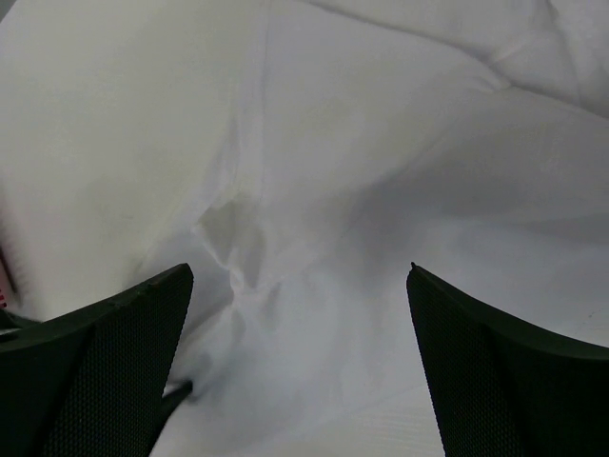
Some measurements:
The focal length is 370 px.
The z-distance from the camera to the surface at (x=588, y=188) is 0.154 m.
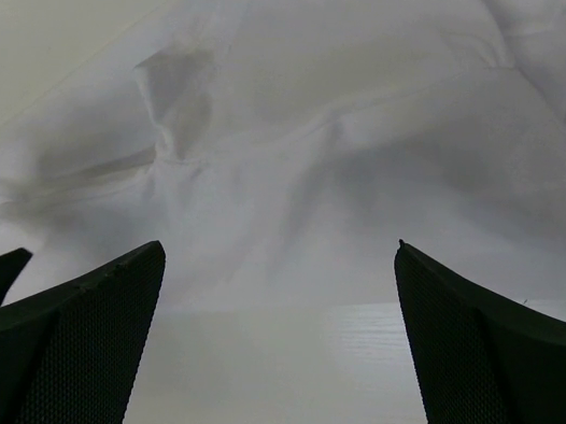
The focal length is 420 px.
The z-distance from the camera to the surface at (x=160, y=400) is 0.357 m.
